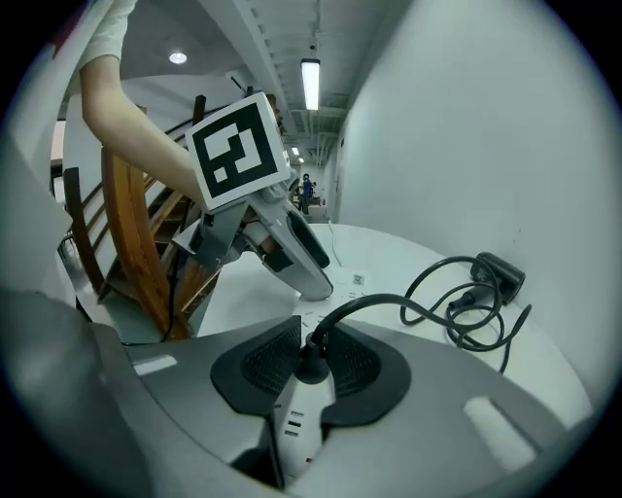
(1) Which has the larger distance to the camera, pixel column 239, row 283 or pixel column 353, row 127?
Solution: pixel column 353, row 127
(2) Along the viewing direction, how far away is the round black plug @ column 311, row 369, in cm? A rough figure will do. Write numbers in words.
Solution: nine centimetres
(3) How much further away from here is pixel column 322, row 151 than pixel column 269, row 245, in cm? A rough figure will do. Write numbers in words.
Solution: three hundred seventy-five centimetres
(4) Which is closer: pixel column 303, row 142, pixel column 295, row 286?
Solution: pixel column 295, row 286
